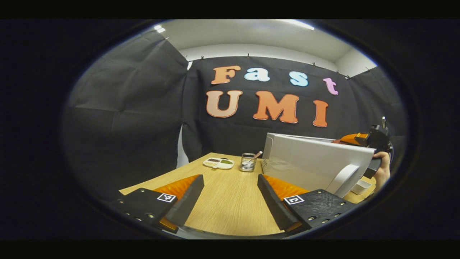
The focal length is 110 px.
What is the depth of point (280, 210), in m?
0.070
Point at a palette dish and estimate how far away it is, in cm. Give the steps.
Pixel: (216, 163)
Endpoints: (203, 161), (233, 165)
Size in pixels = sqrt((233 - 203)^2 + (165 - 161)^2) = 30 px
True size ≈ 17.1 cm
Distance = focal length * true size / size in pixels = 110 * 17.1 / 30 = 62.7 cm
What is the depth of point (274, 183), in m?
0.125
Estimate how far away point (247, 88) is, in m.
0.911
